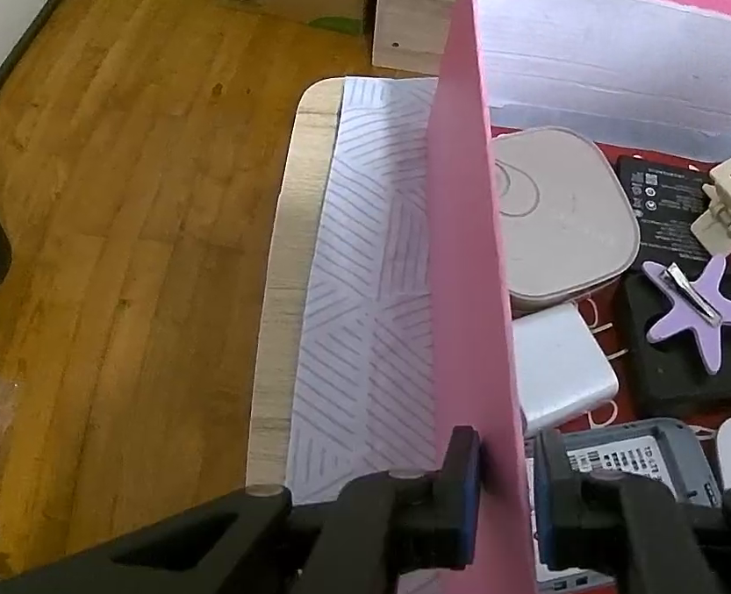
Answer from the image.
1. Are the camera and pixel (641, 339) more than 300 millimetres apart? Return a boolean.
False
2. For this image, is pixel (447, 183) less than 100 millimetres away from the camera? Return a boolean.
False
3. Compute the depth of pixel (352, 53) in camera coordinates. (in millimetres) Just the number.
1313
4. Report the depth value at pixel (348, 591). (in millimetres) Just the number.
67
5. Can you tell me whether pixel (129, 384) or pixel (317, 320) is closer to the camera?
pixel (317, 320)
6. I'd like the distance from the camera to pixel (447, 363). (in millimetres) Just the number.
216
